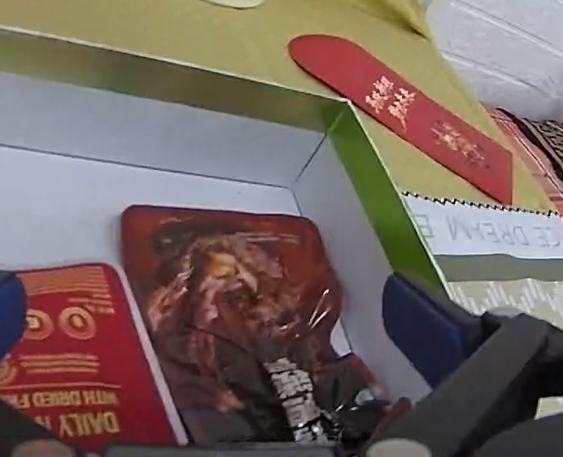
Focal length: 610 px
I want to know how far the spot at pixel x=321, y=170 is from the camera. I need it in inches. Its depth is about 13.0in.
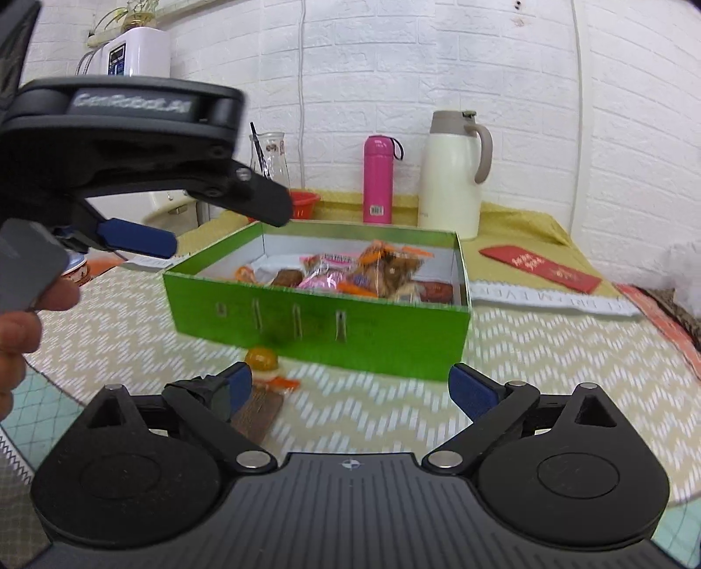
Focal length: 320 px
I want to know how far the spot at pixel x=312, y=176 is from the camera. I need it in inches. Its depth is about 30.2in.
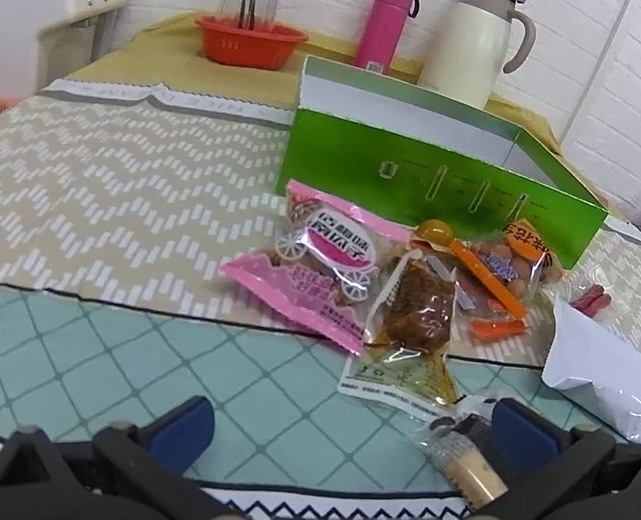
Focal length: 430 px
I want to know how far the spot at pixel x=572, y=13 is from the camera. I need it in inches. Its depth is about 26.4in.
